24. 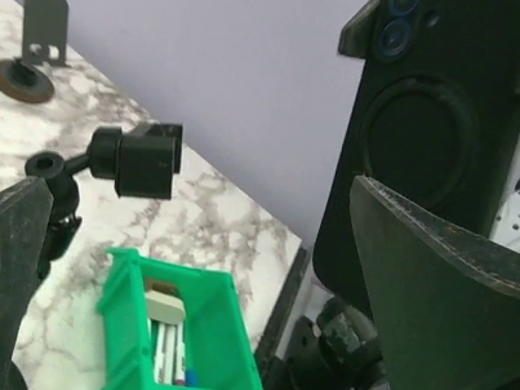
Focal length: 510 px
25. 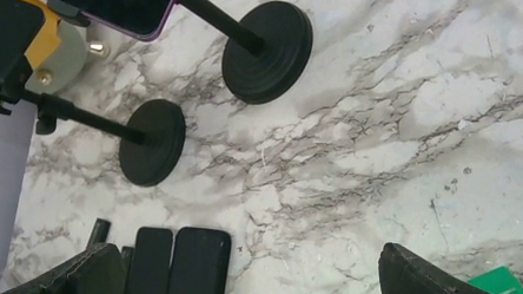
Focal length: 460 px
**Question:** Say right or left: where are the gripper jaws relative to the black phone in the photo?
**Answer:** right

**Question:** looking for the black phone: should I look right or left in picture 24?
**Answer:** right

